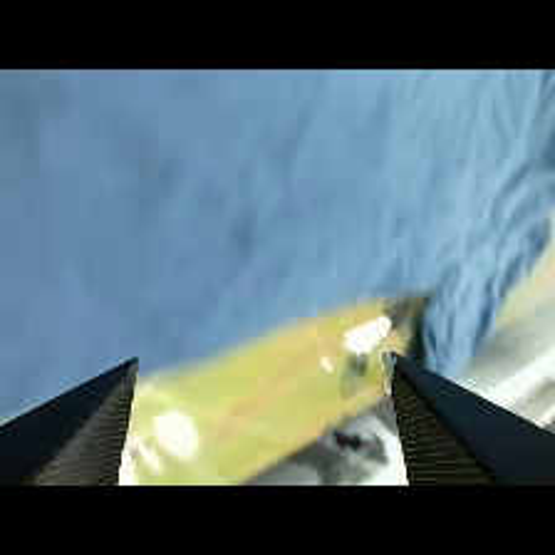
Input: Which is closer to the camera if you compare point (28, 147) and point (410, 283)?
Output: point (28, 147)
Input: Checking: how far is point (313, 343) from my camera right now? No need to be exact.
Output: 45 cm
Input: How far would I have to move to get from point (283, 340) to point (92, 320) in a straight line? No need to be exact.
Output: 15 cm
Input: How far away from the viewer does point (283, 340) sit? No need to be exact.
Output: 42 cm
